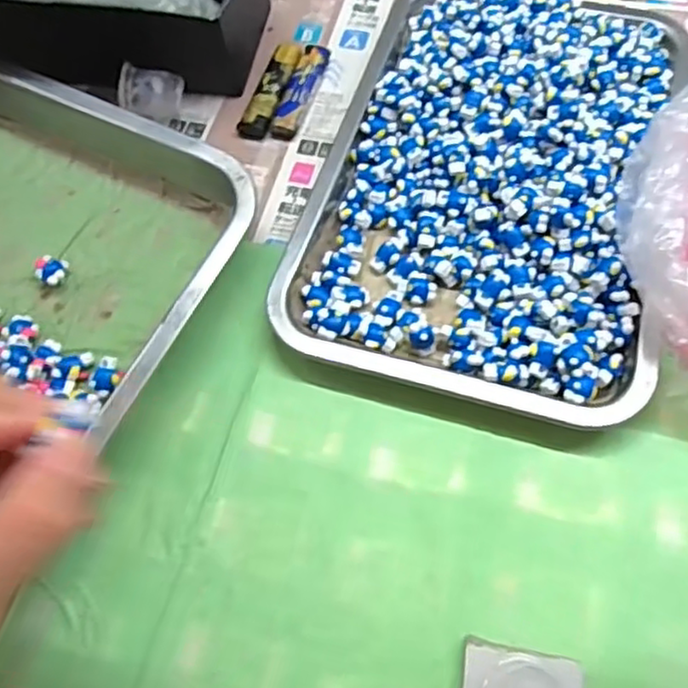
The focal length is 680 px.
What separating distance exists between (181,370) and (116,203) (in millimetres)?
127

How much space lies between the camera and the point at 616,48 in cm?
41.4

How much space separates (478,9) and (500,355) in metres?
0.257

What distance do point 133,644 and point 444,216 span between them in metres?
0.270

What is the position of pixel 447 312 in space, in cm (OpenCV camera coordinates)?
(6.0, -1.8, 38.4)

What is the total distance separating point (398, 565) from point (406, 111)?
0.267 metres

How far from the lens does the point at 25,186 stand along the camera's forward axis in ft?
1.476

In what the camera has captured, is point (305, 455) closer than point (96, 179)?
Yes

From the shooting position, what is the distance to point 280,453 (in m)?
0.366

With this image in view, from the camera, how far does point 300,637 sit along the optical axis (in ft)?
1.080

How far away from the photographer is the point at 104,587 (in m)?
0.355

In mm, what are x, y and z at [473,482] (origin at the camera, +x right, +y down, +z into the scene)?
(66, 69, 346)

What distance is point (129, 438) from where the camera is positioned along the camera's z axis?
15.13 inches

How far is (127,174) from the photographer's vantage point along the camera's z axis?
1.469ft

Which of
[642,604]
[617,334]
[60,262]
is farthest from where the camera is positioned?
[60,262]

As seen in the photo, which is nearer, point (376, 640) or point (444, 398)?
point (376, 640)

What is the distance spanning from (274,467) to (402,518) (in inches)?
2.78

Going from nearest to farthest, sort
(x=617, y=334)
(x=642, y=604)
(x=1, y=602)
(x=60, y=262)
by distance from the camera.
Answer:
1. (x=1, y=602)
2. (x=642, y=604)
3. (x=617, y=334)
4. (x=60, y=262)

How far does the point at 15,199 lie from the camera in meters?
0.446

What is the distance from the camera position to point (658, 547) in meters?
0.318

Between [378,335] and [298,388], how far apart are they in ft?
0.171

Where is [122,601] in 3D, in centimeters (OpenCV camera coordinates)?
(-10.4, 12.1, 34.9)

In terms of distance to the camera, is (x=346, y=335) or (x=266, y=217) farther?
(x=266, y=217)
